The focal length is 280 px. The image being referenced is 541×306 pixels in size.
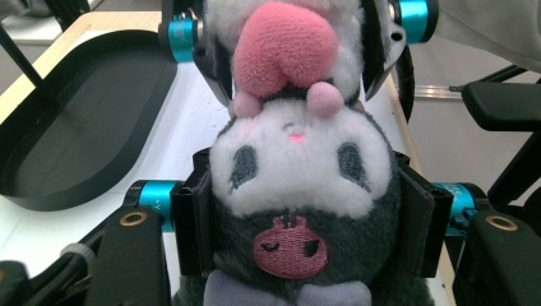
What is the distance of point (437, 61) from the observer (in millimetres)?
1218

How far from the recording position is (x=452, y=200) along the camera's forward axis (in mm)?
64

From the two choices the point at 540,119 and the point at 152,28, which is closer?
the point at 540,119

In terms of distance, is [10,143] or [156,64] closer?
[10,143]

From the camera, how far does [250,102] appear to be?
0.071 meters

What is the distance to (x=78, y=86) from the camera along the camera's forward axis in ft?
1.296

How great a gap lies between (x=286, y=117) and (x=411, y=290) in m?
0.056

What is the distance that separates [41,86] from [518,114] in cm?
57.5

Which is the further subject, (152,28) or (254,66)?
(152,28)

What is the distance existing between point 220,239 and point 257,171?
21mm

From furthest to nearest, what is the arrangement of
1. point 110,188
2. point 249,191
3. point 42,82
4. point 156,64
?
point 156,64 → point 42,82 → point 110,188 → point 249,191

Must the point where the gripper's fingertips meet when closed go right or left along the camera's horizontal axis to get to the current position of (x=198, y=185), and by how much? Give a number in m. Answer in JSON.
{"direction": "left", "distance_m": 0.027}

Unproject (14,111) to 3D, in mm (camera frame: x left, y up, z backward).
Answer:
(302, 49, -324)

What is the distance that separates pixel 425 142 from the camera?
0.958 m

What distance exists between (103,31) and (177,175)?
0.373m

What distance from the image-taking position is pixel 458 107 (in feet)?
3.460

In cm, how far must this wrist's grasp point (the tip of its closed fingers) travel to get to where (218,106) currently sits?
27.0

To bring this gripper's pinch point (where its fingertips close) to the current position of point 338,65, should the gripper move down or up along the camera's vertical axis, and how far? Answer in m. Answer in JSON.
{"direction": "up", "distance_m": 0.029}

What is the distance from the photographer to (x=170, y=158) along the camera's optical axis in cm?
31.5

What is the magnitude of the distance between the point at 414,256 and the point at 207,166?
2.30 inches

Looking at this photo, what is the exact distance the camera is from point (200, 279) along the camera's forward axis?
79 mm

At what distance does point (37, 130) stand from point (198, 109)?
19.9 cm

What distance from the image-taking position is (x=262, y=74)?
0.066 metres

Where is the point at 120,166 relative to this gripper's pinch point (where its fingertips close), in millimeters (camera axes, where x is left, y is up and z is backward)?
(168, -7, -178)

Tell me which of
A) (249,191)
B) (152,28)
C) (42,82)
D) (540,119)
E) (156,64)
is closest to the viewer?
(249,191)

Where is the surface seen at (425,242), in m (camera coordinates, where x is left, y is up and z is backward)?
(-0.037, -0.021, -0.066)

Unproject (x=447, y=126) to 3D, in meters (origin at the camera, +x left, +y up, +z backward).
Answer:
(-0.641, 0.095, -0.998)
